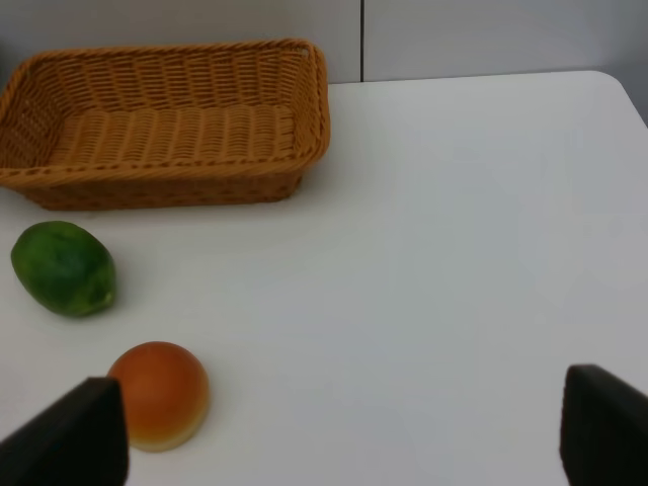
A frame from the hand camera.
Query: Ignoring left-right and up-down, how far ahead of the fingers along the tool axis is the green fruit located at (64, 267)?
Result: 0.305 m
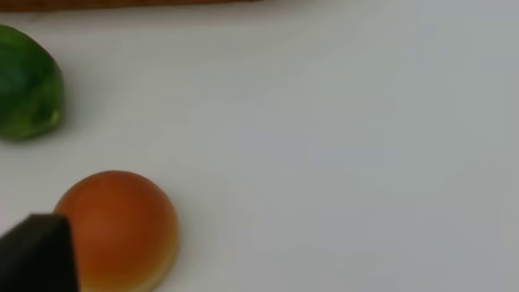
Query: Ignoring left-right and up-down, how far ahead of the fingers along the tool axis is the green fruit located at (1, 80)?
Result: 0.305 m
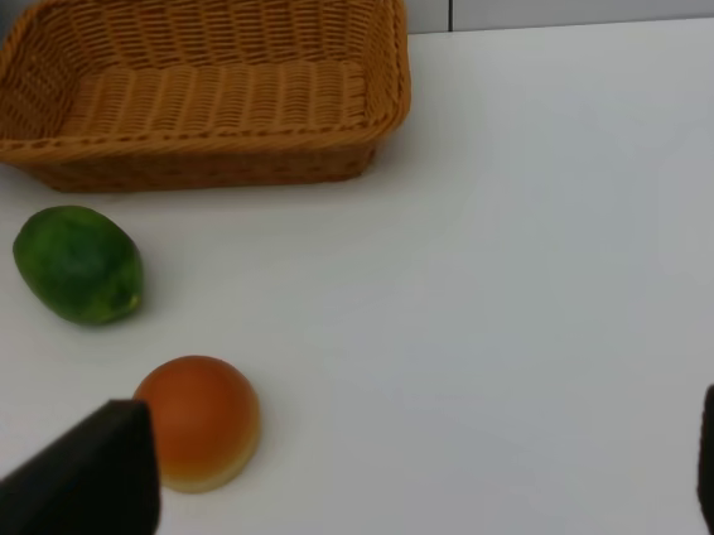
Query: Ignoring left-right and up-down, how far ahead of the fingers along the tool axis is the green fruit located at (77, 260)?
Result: 0.306 m
